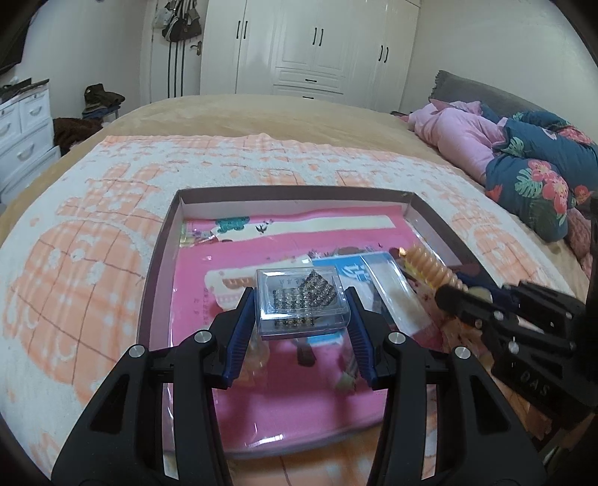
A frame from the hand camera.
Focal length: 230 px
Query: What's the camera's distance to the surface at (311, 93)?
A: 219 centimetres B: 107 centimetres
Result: A: 219 centimetres
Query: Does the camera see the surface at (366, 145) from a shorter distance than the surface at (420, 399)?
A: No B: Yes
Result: A: No
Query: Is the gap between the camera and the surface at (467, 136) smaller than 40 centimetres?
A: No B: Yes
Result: A: No
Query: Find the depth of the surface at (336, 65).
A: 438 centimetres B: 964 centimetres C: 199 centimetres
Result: C: 199 centimetres
